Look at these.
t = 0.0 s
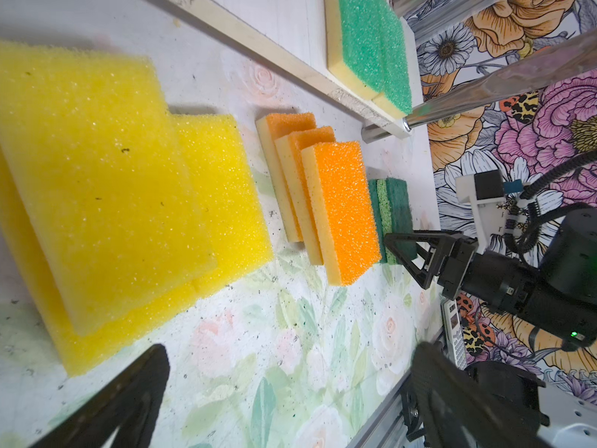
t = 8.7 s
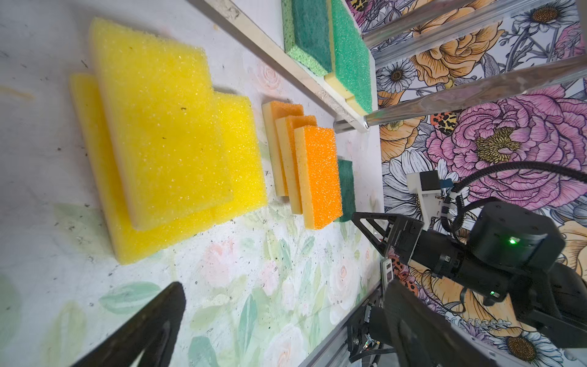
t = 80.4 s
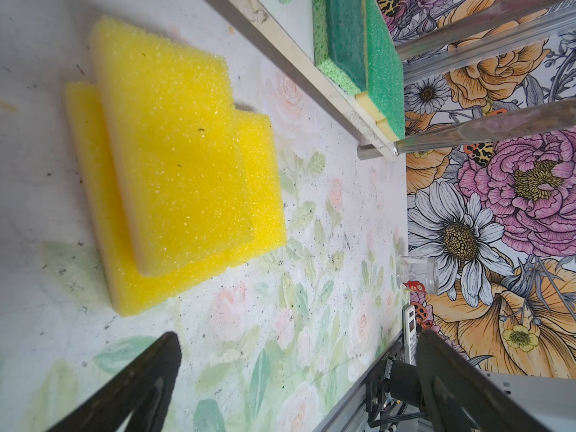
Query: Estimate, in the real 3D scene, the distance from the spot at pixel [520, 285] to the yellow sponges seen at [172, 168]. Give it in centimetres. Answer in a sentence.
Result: My estimate is 83.6 centimetres.
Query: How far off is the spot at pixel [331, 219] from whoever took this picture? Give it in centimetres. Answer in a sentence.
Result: It's 35.0 centimetres away.
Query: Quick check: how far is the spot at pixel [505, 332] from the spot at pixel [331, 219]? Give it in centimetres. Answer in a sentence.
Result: My estimate is 64.4 centimetres.
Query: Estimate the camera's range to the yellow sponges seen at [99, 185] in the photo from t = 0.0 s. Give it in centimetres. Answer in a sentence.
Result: The camera is 11.1 centimetres from the yellow sponges seen at [99, 185] in the photo from t = 0.0 s.
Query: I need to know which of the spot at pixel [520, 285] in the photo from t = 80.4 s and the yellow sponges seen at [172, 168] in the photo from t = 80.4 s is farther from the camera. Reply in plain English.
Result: The spot at pixel [520, 285] in the photo from t = 80.4 s.
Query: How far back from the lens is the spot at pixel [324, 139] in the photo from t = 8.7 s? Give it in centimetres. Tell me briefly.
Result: 26.5 centimetres, roughly.
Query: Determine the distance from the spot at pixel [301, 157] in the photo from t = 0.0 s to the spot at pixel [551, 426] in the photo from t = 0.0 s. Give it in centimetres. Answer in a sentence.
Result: I'd say 43.8 centimetres.
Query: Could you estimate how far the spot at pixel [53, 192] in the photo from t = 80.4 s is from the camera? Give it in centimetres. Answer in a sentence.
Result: Its depth is about 12.9 centimetres.
